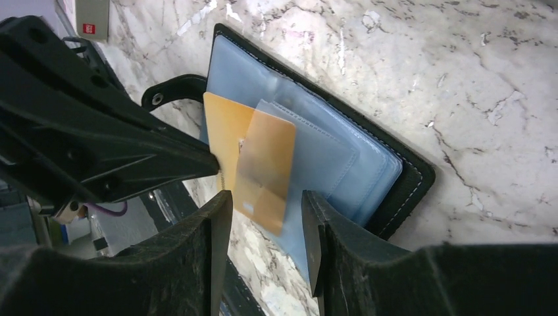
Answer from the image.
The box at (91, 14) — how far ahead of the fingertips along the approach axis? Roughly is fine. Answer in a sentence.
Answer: The box at (91, 14) lies ahead of the gripper tips, along the gripper axis, by 0.27m.
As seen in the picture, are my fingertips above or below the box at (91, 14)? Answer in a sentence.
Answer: In the picture, the fingertips are below the box at (91, 14).
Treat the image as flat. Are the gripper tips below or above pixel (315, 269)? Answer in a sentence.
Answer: The gripper tips appear above pixel (315, 269) in the image.
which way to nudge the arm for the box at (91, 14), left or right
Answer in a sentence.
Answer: The box at (91, 14) lies to the gripper's left.
